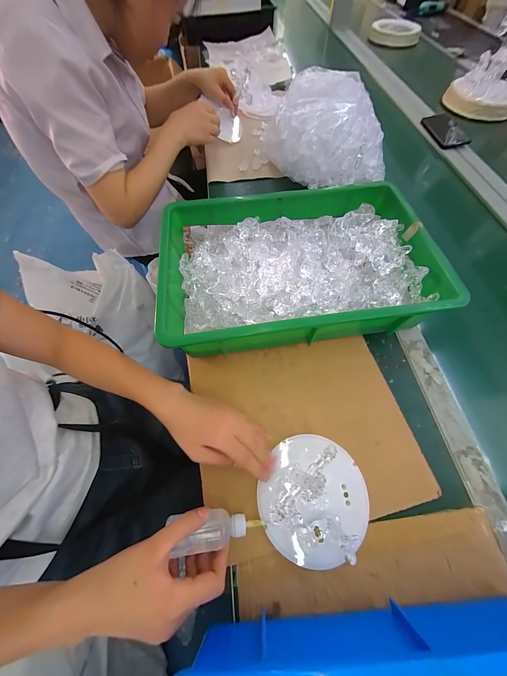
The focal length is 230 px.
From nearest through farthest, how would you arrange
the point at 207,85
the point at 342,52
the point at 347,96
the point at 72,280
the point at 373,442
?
the point at 373,442 → the point at 347,96 → the point at 207,85 → the point at 72,280 → the point at 342,52

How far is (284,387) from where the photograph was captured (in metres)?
0.348

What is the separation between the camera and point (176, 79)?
0.613 m

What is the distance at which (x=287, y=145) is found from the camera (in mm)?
487

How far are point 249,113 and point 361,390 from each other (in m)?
0.913

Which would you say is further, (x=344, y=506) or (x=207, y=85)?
(x=207, y=85)

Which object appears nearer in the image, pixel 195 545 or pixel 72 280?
pixel 195 545

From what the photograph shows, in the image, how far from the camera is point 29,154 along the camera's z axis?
0.472m

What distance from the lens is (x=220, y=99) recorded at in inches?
24.03

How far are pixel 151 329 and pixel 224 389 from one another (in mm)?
616

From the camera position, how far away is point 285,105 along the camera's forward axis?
477mm

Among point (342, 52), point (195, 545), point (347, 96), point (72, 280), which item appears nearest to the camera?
point (195, 545)

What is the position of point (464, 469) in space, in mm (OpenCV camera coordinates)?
(273, 169, 295)

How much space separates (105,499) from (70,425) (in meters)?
0.130

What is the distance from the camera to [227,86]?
60.0 cm

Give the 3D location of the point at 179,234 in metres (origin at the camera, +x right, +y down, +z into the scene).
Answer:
(-0.141, -0.199, 0.435)

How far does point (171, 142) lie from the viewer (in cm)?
51.7

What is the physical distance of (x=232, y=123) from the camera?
26.01 inches

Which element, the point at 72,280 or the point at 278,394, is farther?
the point at 72,280

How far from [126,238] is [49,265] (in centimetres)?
26.8

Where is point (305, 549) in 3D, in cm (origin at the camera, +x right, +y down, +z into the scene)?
(5.8, 23.2, 25.7)

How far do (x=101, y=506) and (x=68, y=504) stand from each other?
50 millimetres

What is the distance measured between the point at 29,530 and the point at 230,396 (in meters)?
0.292
